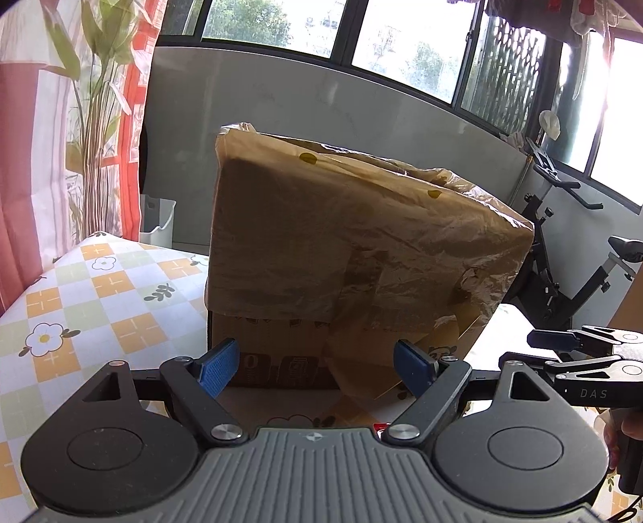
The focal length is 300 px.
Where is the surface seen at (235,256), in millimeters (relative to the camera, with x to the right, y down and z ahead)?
(-55, -11, 202)

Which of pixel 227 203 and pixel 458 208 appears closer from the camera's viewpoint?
pixel 227 203

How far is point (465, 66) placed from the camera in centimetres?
132.4

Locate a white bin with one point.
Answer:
(159,221)

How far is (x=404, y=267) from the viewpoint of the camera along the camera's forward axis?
228 millimetres

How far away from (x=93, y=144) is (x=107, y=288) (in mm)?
303

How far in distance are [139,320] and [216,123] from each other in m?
1.172

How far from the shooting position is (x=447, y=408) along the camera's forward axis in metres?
0.069

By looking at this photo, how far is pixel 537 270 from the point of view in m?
1.288

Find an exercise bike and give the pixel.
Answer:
[578,299]

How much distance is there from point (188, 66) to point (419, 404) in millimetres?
1473

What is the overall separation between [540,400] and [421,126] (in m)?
1.618

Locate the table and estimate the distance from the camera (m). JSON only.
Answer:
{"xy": [80, 306], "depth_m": 0.296}

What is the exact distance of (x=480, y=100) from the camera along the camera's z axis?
1.485 m

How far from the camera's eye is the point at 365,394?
0.221m

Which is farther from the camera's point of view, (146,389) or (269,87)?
(269,87)

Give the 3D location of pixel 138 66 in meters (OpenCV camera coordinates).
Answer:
(-0.394, -0.461, 0.466)

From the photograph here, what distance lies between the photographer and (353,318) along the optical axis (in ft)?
0.804

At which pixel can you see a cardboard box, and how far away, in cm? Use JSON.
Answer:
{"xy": [342, 241], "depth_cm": 20.7}

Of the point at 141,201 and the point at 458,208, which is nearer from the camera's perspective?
the point at 458,208

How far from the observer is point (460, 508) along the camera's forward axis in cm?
3.6
